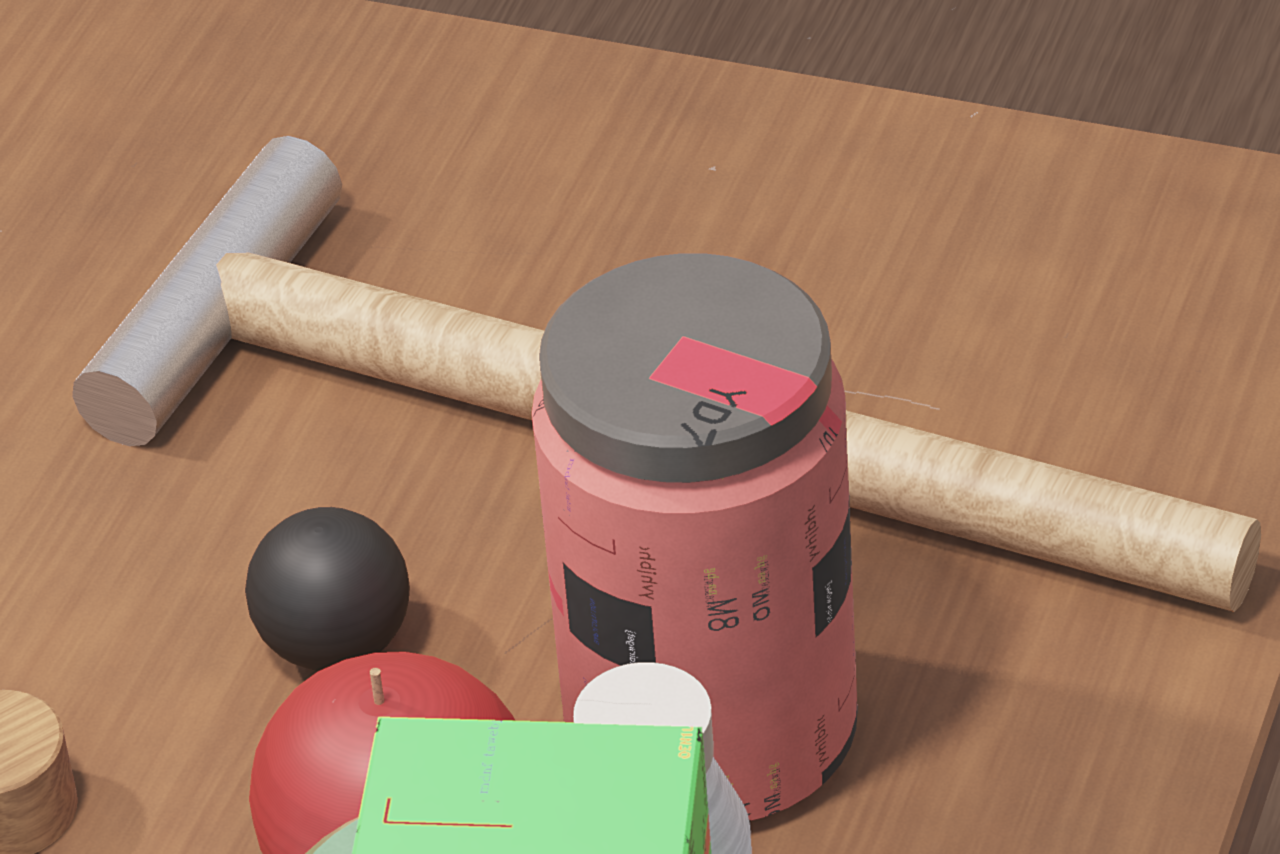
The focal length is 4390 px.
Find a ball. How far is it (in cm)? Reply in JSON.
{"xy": [327, 587], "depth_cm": 112.4}
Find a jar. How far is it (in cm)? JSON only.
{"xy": [704, 507], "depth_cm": 102.4}
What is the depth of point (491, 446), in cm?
121.4
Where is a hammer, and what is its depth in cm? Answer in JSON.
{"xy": [503, 375], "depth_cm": 120.6}
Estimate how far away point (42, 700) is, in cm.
111.6
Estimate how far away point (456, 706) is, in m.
1.057
